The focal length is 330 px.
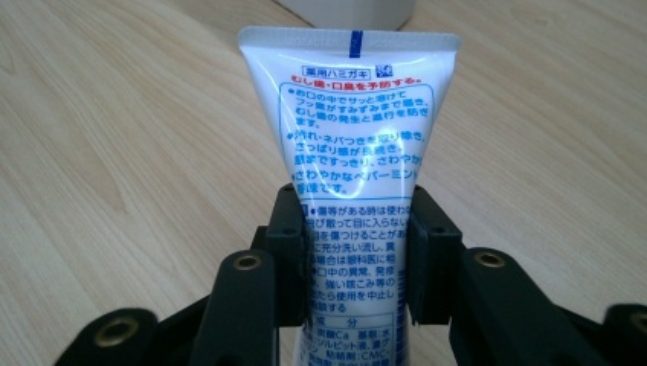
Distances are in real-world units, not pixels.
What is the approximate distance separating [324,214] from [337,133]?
0.067ft

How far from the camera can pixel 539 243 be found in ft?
0.593

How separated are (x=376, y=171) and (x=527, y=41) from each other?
0.752 feet

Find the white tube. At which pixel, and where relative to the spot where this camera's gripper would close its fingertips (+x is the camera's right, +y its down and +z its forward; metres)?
(354,153), offset (-0.001, -0.016, -0.031)

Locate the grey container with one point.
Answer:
(347, 6)

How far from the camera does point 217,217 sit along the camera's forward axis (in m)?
0.188

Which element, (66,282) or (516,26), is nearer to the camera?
(66,282)

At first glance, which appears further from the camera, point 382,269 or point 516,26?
point 516,26

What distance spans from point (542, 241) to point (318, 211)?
0.159 meters

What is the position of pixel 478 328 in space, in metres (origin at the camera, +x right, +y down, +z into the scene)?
(0.030, 0.028, 0.063)

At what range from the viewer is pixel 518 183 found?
19.5cm

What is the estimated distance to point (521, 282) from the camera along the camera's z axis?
6.3 cm

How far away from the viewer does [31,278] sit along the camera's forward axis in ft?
0.577

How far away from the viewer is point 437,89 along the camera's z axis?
3.25 inches

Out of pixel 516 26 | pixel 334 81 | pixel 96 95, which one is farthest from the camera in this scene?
pixel 516 26

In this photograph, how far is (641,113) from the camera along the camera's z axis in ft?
0.698

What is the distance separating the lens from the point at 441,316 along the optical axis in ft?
0.254

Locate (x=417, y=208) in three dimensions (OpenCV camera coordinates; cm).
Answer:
(2.5, 0.6, 8.6)

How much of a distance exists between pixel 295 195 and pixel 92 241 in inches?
6.03
